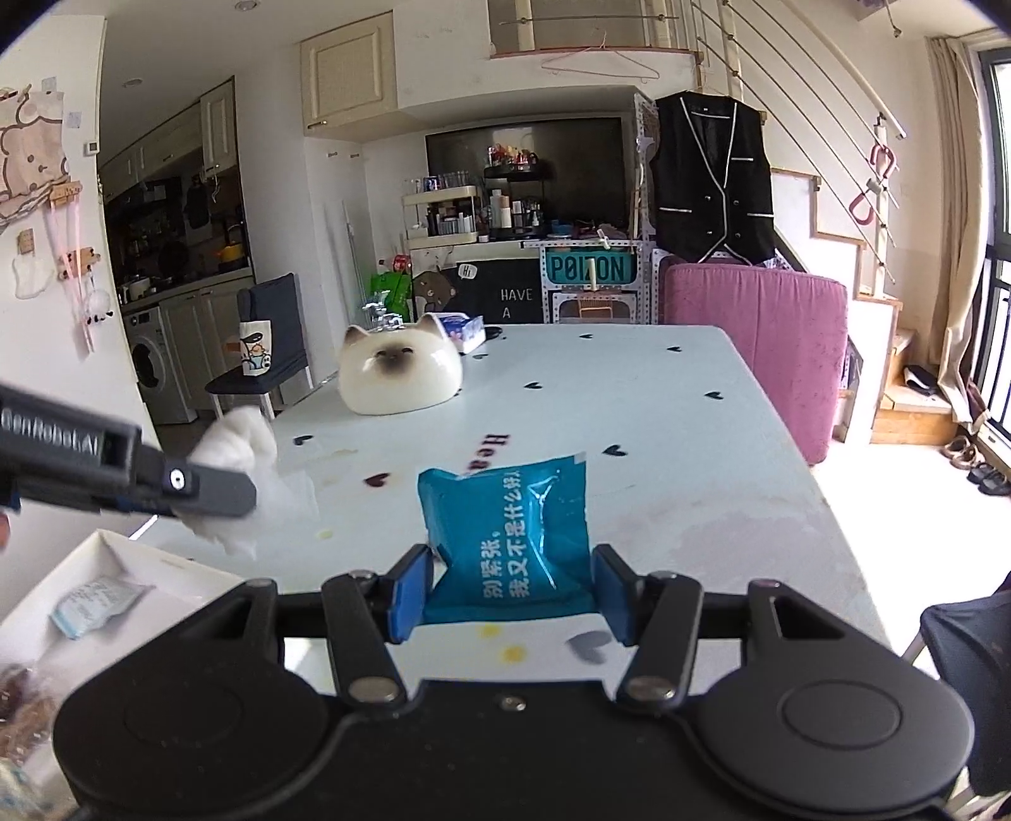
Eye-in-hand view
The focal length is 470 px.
Of the white box at (184,585) and the blue packet, the one nearer the lens is the blue packet.
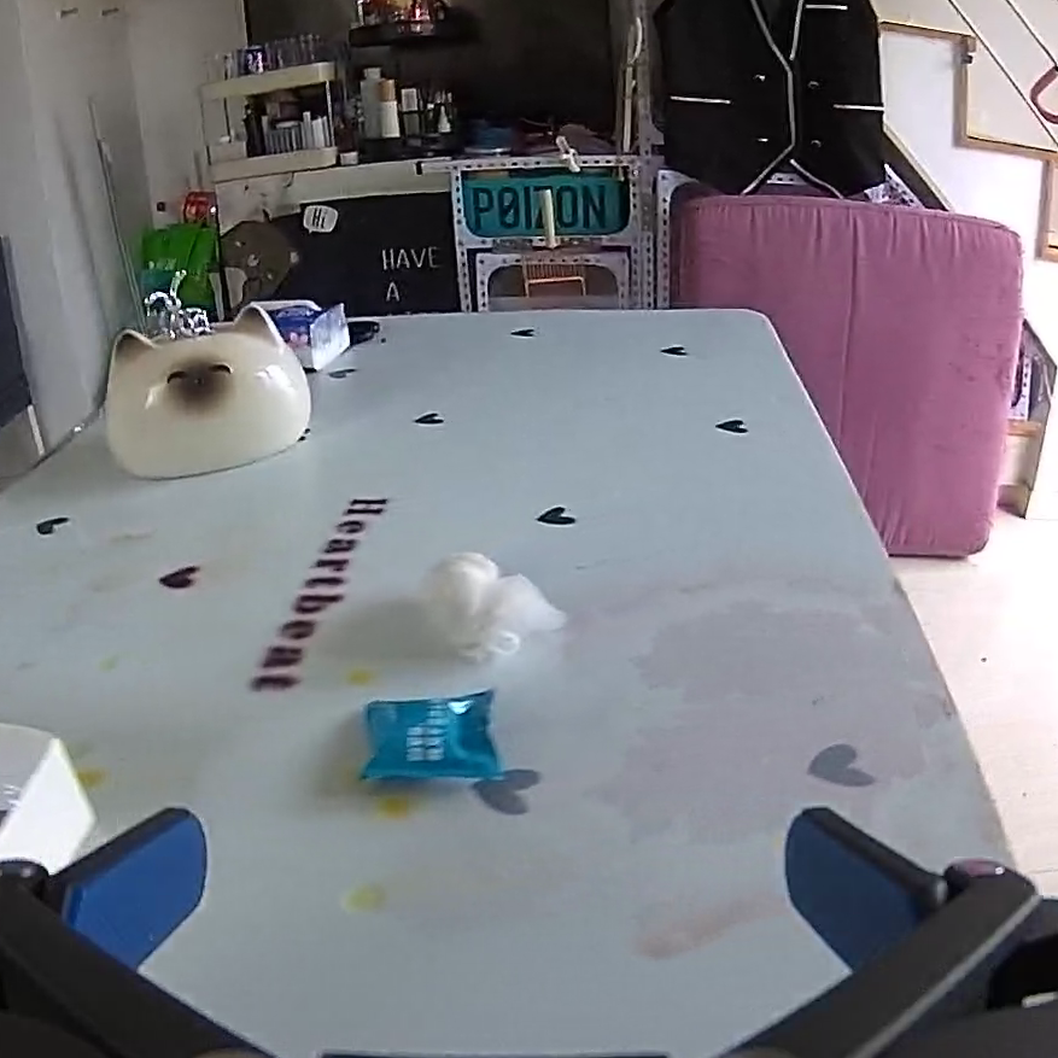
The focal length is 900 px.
Of the cream cat-shaped ornament and the blue packet at (420,738), the one nearer the lens is the blue packet.
